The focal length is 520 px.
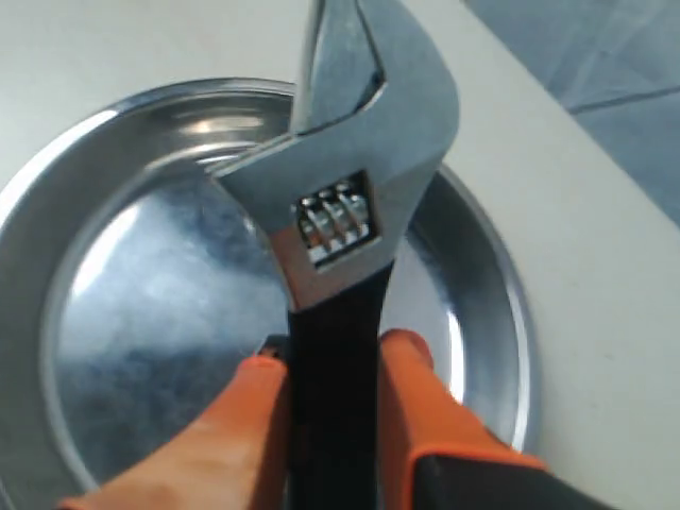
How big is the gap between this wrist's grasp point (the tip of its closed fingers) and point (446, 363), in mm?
145

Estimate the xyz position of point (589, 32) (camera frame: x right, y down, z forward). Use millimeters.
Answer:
(185, -148, 390)

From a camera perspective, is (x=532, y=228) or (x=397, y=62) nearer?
(x=397, y=62)

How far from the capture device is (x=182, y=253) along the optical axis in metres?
0.250

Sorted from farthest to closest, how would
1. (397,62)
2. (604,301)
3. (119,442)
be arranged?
1. (604,301)
2. (119,442)
3. (397,62)

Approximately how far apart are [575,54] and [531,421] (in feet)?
0.956

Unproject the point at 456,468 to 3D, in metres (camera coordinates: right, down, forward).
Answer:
(0.015, 0.029, 0.066)

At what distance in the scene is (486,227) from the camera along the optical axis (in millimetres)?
248

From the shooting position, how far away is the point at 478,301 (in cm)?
24.9

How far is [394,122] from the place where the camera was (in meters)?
0.095

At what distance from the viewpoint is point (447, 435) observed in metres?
0.074

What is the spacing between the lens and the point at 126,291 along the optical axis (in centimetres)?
23.8

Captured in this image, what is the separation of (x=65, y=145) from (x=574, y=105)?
12.48 inches

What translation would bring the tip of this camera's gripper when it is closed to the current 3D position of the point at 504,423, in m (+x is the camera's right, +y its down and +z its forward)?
(0.070, 0.048, 0.101)

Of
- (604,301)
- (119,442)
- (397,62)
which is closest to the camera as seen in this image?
(397,62)

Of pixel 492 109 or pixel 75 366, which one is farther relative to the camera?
pixel 492 109

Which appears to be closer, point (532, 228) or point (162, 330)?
point (162, 330)

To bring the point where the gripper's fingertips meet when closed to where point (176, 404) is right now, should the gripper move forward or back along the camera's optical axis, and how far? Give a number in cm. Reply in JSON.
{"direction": "forward", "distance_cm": 10.2}

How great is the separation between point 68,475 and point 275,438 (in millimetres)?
171

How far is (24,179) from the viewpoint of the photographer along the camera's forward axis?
0.714 feet

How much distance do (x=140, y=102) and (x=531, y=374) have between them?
0.691 ft

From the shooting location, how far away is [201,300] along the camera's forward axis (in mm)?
242

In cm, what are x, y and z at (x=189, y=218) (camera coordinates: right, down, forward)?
(-7.3, -0.7, 25.7)

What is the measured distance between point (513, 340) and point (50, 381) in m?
0.196

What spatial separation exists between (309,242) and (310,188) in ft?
0.034

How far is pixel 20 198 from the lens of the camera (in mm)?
214

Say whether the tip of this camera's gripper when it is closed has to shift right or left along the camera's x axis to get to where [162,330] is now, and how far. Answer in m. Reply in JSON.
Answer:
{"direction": "left", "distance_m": 0.078}
